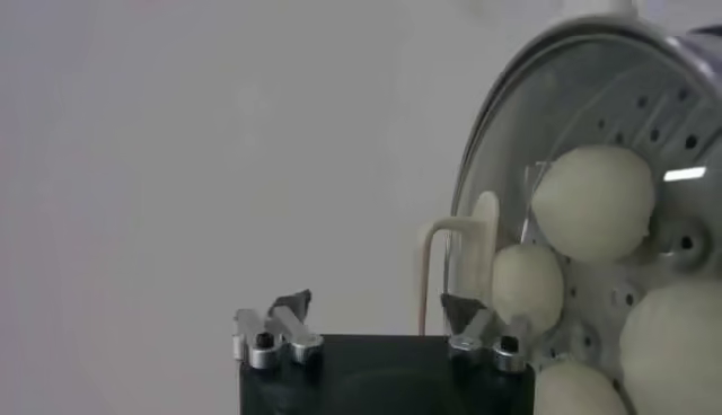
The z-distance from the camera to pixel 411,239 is 53.0 centimetres.
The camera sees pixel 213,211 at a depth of 51.8 centimetres.
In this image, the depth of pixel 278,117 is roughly 51.7 centimetres.
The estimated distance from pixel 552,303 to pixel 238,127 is 43.7 centimetres.
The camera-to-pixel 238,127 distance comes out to 51.6 centimetres.
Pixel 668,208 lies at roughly 20.4 centimetres from the camera.
